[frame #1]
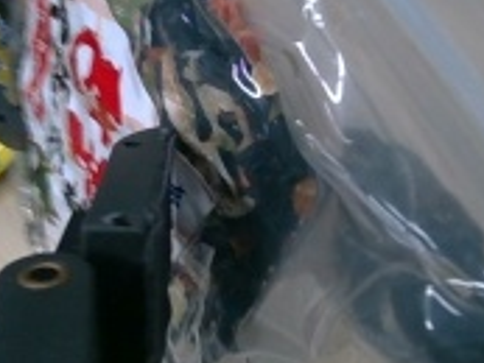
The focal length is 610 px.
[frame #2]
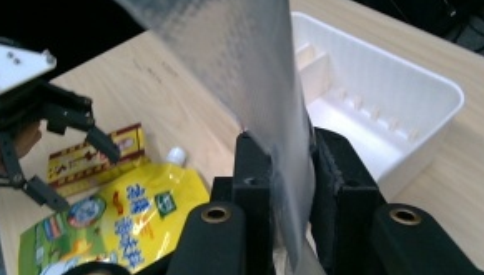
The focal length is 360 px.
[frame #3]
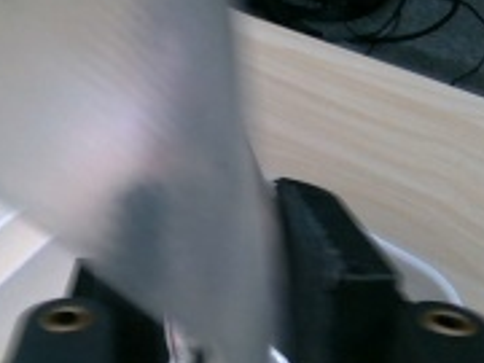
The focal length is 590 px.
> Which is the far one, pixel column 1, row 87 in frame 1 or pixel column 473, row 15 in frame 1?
pixel column 473, row 15 in frame 1
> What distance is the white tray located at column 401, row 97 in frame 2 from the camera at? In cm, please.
36.8
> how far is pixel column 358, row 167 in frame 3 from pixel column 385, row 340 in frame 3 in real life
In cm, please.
28.3
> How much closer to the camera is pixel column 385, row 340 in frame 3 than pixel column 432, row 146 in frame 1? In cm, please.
15.6
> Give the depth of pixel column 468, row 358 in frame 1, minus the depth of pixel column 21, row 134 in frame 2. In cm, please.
-16.1
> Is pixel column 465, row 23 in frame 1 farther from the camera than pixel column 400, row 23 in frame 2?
no
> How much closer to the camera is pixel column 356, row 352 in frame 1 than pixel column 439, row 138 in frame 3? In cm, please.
15.8
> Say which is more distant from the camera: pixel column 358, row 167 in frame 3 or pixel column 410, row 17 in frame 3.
pixel column 410, row 17 in frame 3
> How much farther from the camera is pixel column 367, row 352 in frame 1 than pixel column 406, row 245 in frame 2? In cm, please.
14.0
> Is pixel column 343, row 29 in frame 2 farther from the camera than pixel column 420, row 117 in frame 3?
yes
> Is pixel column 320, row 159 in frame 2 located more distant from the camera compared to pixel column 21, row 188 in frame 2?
no
